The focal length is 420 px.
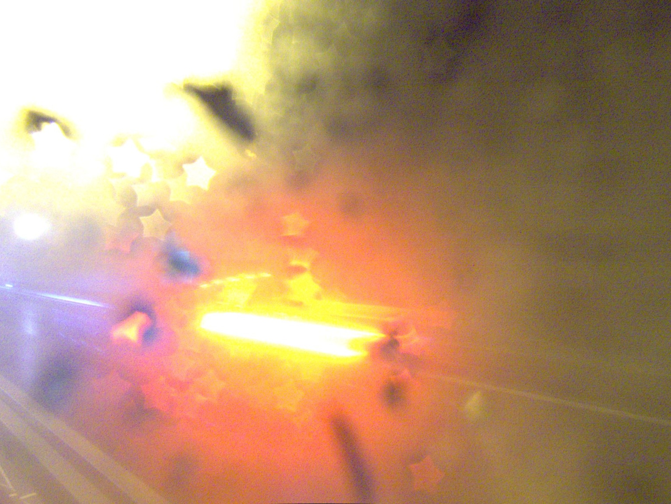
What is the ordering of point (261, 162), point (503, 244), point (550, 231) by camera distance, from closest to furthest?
1. point (550, 231)
2. point (503, 244)
3. point (261, 162)

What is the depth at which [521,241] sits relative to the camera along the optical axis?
6.03 meters

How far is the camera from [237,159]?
9991 mm

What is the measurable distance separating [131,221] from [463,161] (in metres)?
11.8

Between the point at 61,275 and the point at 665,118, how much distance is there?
21183mm

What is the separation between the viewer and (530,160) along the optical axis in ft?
19.5

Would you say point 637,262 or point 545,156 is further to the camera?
point 545,156

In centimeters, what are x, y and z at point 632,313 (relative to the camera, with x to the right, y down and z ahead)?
(358, 73, 513)

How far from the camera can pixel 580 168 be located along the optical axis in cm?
554

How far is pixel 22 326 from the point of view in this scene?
8888 mm

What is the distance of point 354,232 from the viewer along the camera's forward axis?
7968 mm

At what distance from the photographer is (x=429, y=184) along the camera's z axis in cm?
694

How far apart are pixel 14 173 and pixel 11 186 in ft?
10.9

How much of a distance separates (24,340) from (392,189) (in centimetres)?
717

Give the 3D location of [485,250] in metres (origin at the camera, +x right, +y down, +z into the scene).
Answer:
(2.25, -0.03, 6.33)

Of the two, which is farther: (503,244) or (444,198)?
(444,198)

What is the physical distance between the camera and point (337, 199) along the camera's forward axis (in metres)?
8.21

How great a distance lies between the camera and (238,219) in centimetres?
1026

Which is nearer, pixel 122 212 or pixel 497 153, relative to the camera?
pixel 497 153

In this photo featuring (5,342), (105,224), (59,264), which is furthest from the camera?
(59,264)

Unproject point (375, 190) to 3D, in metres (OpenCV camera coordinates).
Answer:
(0.73, -1.09, 7.64)

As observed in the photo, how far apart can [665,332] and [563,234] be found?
5.21ft

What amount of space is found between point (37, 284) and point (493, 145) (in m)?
22.5
